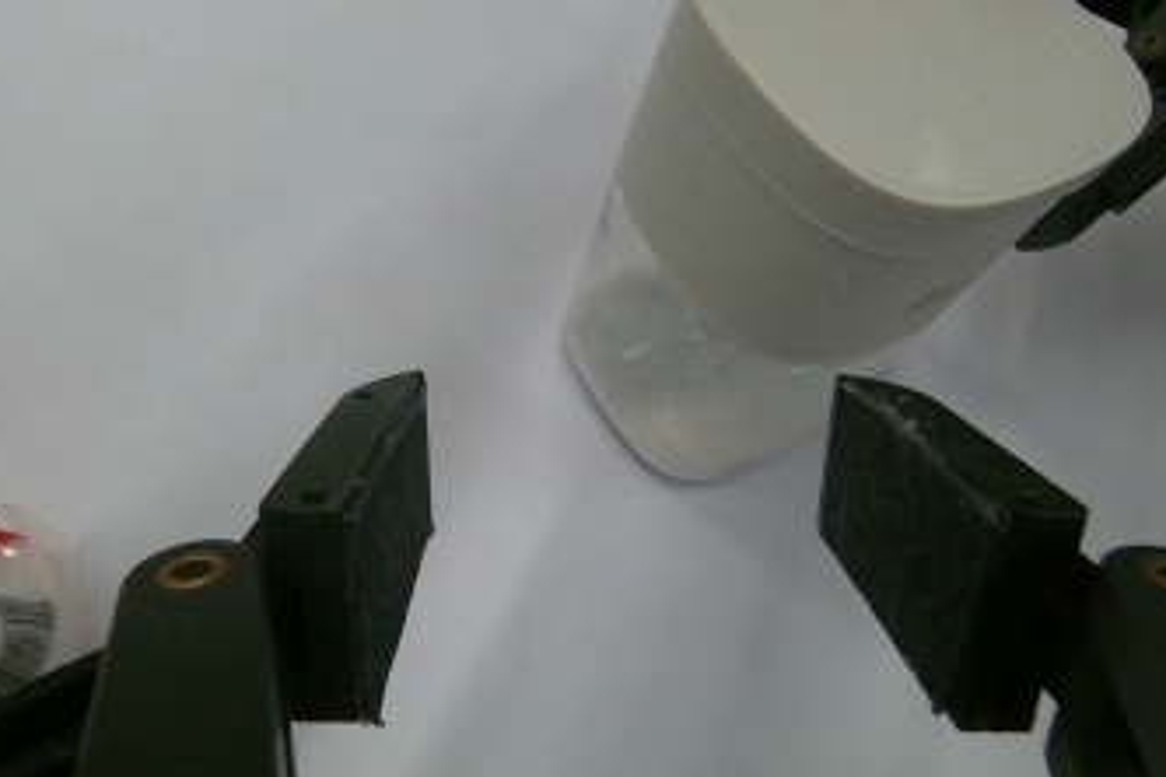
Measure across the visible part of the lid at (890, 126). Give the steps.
True size ≈ 8.0 cm
Edge pixels: (723, 126), (1139, 126)
Apparent size = 1139 − 723 = 416 px
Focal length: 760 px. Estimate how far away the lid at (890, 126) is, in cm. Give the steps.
Distance from the camera = focal length × true size / apparent size = 760 × 8.0 / 416 = 14.6 cm
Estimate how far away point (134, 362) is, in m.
0.201
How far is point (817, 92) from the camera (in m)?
0.133
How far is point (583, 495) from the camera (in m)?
0.208
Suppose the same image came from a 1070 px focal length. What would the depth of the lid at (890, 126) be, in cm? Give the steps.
Distance from the camera = focal length × true size / apparent size = 1070 × 8.0 / 416 = 20.6 cm
